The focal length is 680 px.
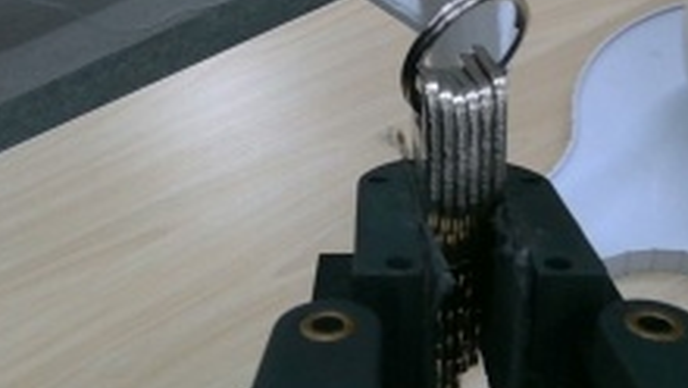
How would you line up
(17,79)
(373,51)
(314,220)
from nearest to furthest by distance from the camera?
(314,220) → (373,51) → (17,79)

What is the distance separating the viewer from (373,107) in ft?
1.181

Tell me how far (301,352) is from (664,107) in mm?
277

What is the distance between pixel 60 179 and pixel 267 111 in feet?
0.390

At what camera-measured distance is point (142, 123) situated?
1.306ft

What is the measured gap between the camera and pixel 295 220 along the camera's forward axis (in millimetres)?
327

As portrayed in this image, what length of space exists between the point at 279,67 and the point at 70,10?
4.879 ft

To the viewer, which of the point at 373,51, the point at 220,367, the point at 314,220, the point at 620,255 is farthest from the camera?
the point at 373,51

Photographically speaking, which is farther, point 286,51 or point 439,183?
point 286,51

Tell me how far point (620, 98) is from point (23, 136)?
1.398m

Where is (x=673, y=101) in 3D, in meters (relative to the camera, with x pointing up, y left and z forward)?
(0.042, -0.149, 0.295)

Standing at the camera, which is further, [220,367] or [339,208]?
[339,208]

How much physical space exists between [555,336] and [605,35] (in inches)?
12.21

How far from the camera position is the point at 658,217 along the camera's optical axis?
26.2 cm

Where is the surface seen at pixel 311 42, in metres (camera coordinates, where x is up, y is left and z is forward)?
(0.091, 0.019, 0.407)

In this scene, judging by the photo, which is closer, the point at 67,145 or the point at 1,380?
the point at 1,380

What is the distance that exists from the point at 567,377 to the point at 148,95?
0.372 meters

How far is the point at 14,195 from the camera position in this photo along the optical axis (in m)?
0.386

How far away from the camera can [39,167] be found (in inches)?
15.52

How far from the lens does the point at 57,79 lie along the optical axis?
153.9 centimetres

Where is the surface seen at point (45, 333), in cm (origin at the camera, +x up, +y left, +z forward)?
(-6.3, 13.5, 32.1)

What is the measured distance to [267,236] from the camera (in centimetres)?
32.5

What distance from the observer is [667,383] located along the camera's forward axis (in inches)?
2.37
